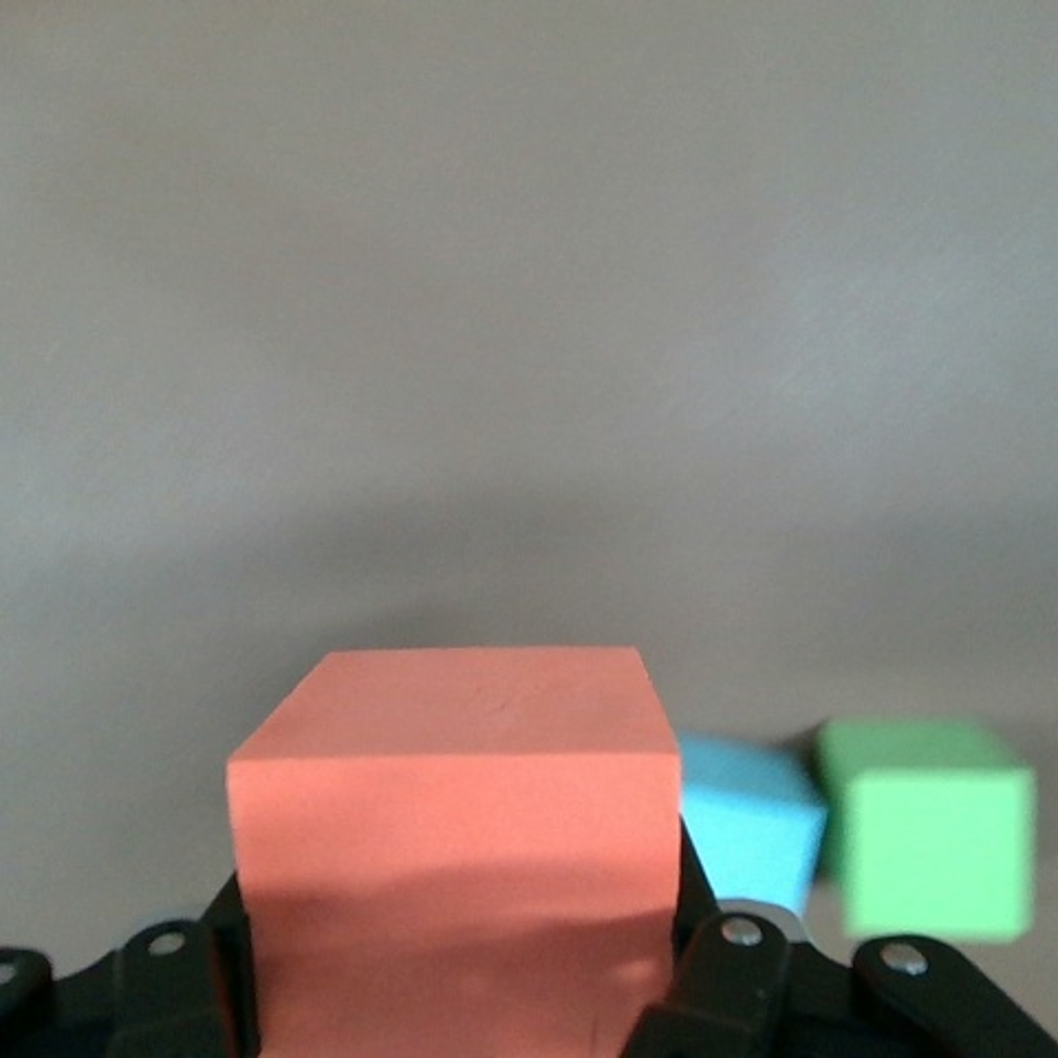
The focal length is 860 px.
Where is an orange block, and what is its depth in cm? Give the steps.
Location: (457, 816)
Opposite edges: (236, 853), (677, 853)
Size in the image = 677 - 236 = 441 px
Actual size ≈ 6.1 cm
Depth = focal length × actual size / size in the image = 860 × 6.1 / 441 = 11.9 cm
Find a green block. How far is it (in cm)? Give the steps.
Location: (933, 794)
Opposite edges: (834, 829), (1034, 829)
Size in the image = 1034 - 834 = 200 px
Actual size ≈ 6.8 cm
Depth = focal length × actual size / size in the image = 860 × 6.8 / 200 = 29.2 cm
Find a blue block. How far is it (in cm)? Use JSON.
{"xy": [752, 805], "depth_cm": 30.9}
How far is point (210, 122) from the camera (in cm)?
35.9
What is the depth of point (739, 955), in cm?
10.7
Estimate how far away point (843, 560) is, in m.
0.354
